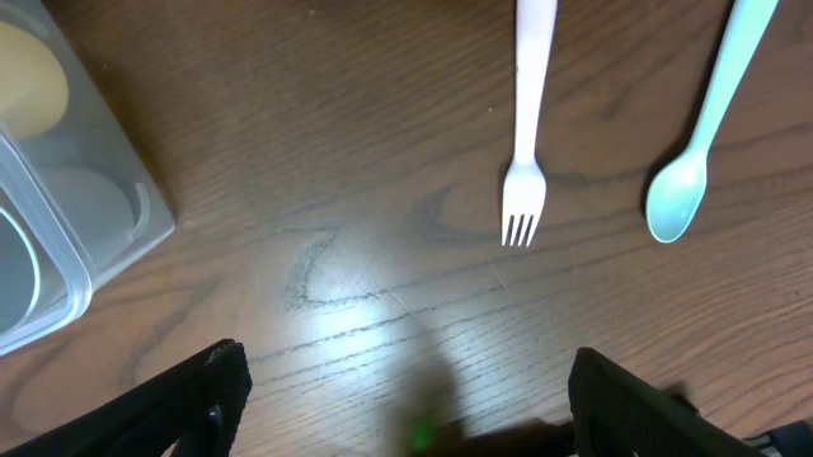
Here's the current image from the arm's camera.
### If you cropped inward from the right edge of this photo, which would be cut off first, the pale blue spoon @ x=676, y=192 or the fork @ x=524, y=188?
The pale blue spoon

### Suppose two copies of the pale blue spoon @ x=676, y=192 slid sideways at the same speed in opposite directions. Which way, right or left, is the one that exits the photo first going?
Right

### To shove the container @ x=85, y=217 toward the middle of the image, which side of it do you press on, left or right?
Left

